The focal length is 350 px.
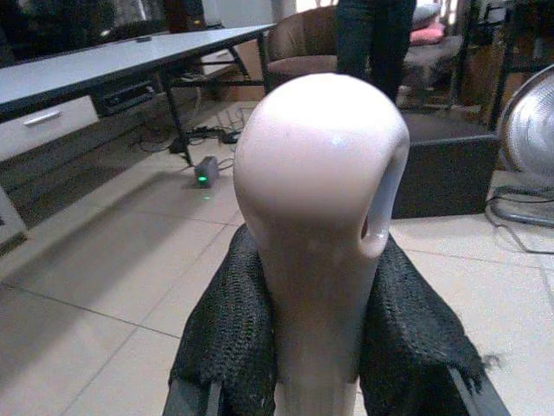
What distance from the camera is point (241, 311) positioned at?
0.206 feet

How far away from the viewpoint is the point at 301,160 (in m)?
0.06

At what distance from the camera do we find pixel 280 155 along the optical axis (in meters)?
0.06

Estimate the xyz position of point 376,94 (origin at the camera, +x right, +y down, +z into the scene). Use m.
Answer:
(0.018, -0.022, 0.066)

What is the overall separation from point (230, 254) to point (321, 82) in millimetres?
42

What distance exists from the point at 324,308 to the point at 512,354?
0.89m

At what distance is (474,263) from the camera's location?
967 millimetres

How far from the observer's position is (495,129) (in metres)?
1.22

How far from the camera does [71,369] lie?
83.2 cm

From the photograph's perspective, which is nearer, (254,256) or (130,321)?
(254,256)

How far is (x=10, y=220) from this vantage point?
4.188 ft

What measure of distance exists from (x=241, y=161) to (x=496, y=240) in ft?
3.85

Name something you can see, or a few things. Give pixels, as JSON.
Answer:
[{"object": "desk", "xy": [130, 61]}]

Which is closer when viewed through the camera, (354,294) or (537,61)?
(354,294)

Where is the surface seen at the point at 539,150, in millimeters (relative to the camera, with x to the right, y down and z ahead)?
(772, -176, 1038)

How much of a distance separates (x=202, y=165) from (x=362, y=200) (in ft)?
4.95

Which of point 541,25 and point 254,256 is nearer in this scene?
point 254,256

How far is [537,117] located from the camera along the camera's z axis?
40.42 inches
